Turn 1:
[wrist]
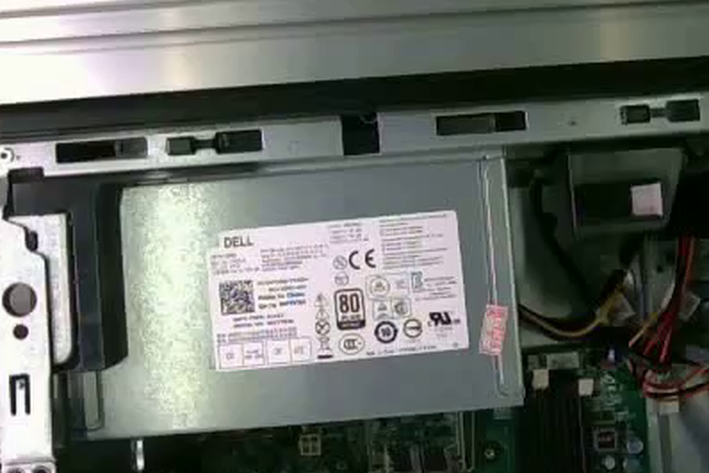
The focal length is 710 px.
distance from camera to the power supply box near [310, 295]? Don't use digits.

twenty-one centimetres

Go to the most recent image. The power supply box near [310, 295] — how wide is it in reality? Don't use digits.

eight centimetres

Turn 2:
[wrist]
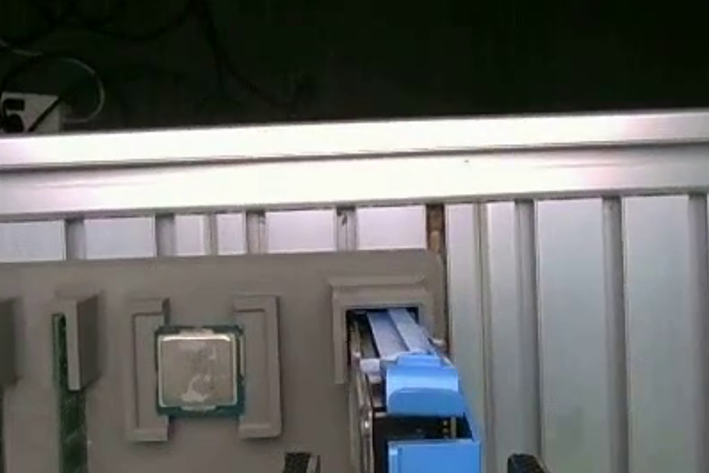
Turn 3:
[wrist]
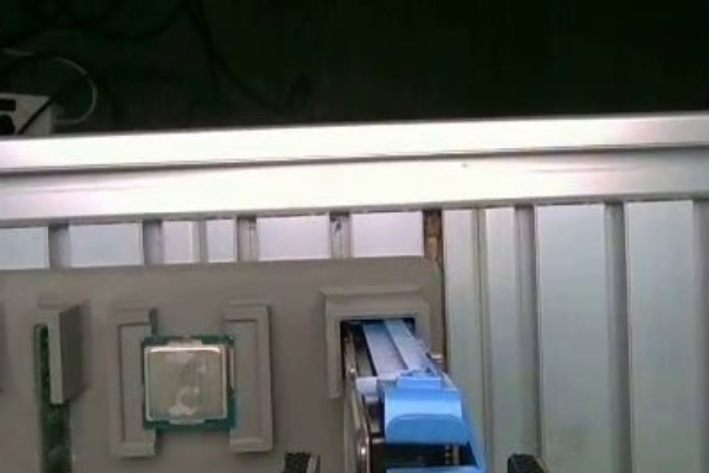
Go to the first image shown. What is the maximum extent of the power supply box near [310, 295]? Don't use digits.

twelve centimetres

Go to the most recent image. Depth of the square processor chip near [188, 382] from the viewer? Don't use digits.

twenty-eight centimetres

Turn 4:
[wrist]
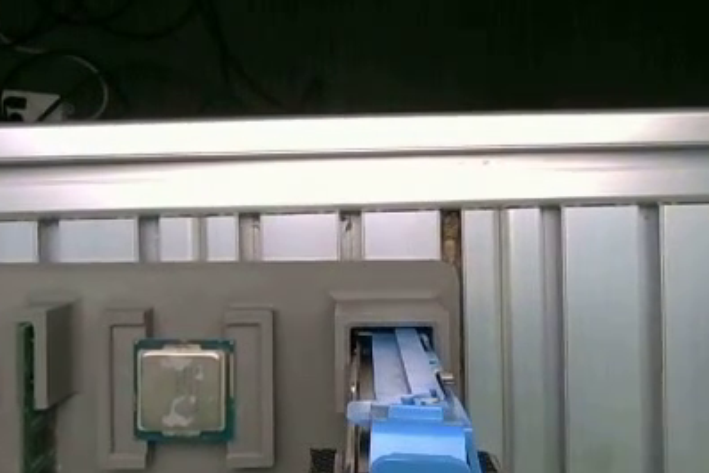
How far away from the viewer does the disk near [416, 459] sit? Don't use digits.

thirteen centimetres

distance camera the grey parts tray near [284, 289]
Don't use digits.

twenty-seven centimetres

